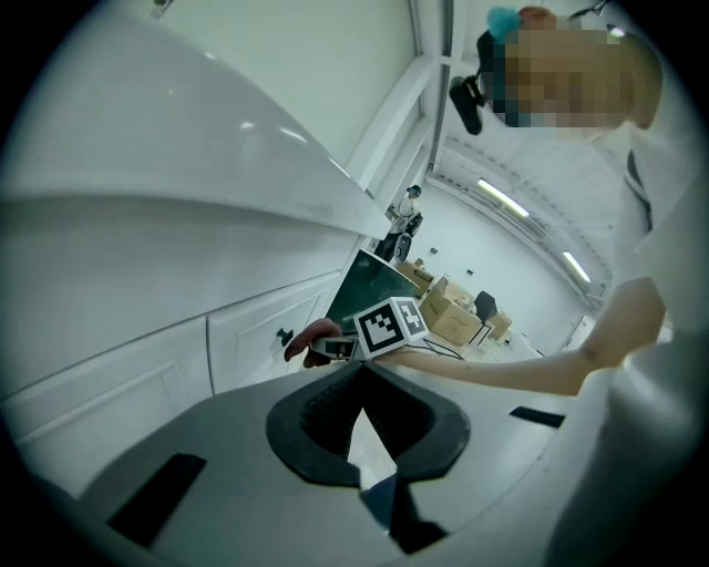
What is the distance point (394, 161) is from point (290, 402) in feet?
8.380

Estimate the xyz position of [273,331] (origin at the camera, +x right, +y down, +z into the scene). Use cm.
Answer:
(-13.5, 7.8, 24.0)

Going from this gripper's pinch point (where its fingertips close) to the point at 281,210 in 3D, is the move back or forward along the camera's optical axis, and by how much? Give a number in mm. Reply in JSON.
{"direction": "back", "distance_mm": 26}

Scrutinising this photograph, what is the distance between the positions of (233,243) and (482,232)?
483.9 cm

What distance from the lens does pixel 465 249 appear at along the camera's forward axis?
12.335ft

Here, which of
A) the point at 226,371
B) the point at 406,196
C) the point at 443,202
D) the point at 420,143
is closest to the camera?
the point at 226,371

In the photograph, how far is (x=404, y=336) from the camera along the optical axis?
7.96 inches

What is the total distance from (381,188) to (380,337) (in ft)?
7.448

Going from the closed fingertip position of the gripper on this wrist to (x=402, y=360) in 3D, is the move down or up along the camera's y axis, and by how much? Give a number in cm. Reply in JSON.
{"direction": "down", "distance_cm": 5.2}

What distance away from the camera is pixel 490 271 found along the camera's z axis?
3706mm

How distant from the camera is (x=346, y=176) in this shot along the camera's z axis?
11.9cm

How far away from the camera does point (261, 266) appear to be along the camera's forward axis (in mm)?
147

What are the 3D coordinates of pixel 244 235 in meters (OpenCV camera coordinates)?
(-0.087, -0.036, 0.110)

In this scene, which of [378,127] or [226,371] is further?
[378,127]

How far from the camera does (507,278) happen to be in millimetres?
3610

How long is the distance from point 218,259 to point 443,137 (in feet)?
11.131

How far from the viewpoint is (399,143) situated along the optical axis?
1.734m

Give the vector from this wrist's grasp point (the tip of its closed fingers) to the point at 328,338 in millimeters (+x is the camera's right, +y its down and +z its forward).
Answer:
(-61, 43, 166)

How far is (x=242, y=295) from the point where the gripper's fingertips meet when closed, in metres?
0.130

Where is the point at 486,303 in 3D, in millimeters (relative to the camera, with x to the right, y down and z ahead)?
(1866, 318, 2092)

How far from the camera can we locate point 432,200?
145.35 inches

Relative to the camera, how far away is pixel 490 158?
2.064m

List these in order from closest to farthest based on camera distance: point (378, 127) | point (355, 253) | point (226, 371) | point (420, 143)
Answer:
1. point (226, 371)
2. point (355, 253)
3. point (378, 127)
4. point (420, 143)

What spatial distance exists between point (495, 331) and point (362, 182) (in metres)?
4.157

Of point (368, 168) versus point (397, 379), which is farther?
point (368, 168)

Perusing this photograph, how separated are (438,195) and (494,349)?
370.1 cm

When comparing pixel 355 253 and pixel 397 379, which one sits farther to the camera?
pixel 355 253
